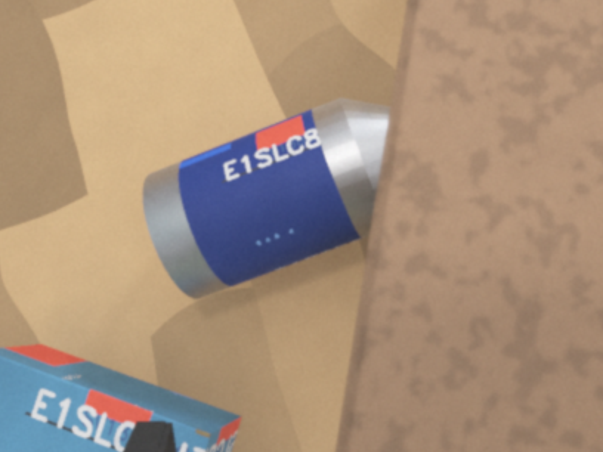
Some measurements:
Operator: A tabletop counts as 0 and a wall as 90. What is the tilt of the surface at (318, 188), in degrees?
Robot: approx. 20°
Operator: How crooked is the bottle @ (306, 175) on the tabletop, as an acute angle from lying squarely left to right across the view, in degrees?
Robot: approx. 19°
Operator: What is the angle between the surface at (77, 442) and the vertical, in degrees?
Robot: approx. 90°
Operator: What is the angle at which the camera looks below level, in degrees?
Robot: approx. 76°
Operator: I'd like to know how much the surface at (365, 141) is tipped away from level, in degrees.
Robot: approx. 32°
